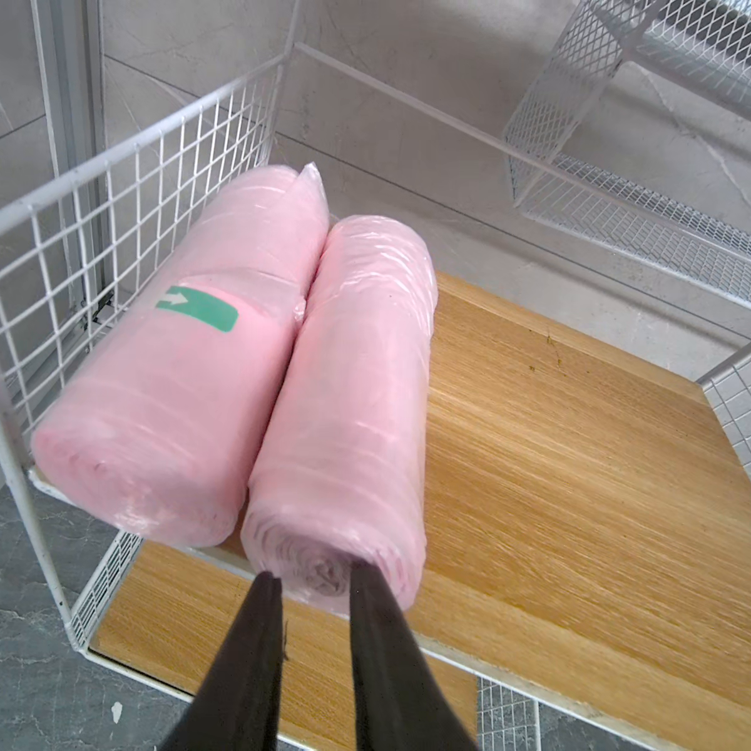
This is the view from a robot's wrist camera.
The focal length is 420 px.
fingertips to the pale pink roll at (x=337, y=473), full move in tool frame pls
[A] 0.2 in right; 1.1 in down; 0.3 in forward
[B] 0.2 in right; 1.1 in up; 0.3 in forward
B
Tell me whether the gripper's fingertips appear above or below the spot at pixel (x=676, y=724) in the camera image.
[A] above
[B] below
A
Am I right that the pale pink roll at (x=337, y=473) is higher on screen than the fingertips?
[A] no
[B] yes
B
